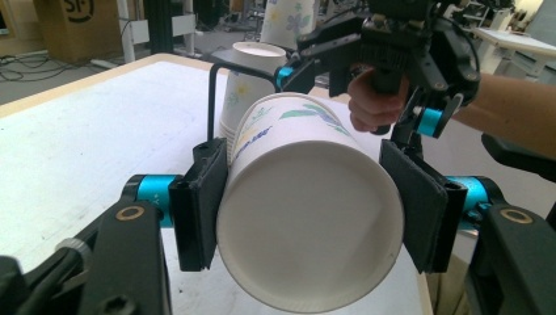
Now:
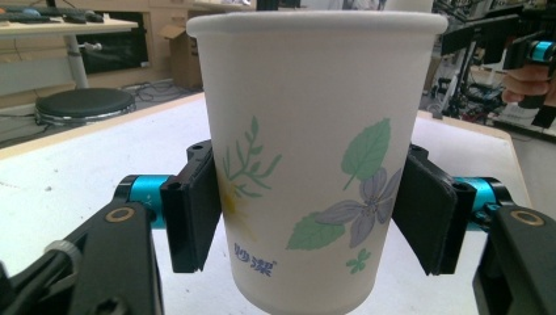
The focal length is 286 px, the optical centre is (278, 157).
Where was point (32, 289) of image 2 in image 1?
on the gripper
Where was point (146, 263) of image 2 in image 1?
on the gripper
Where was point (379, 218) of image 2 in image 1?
moved
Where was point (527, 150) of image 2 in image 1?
hidden
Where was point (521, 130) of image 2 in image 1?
hidden
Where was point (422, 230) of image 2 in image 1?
on the gripper
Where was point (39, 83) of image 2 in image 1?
out of view
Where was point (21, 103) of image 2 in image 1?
out of view
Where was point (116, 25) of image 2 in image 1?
out of view
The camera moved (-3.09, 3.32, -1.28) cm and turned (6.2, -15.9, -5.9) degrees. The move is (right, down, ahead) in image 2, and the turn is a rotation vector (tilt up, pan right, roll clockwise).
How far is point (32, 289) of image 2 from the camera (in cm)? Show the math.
Same point in image 1: it moves with the camera, so can't triangulate
Estimated depth ≈ 5.3 cm
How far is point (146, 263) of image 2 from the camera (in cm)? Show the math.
Same point in image 1: it moves with the camera, so can't triangulate
Estimated depth ≈ 5.3 cm
